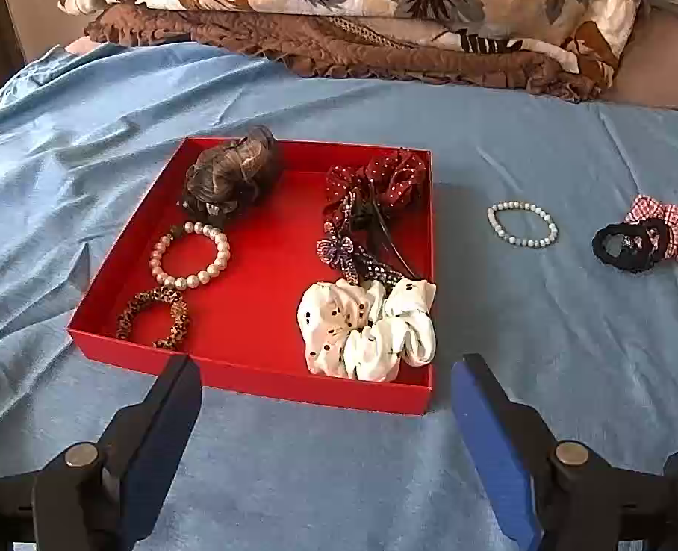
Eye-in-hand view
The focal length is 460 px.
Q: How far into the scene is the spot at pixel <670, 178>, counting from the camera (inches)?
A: 16.5 inches
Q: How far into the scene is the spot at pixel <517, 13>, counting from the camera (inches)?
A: 18.8 inches
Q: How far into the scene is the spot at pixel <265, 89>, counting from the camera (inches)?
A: 21.7 inches
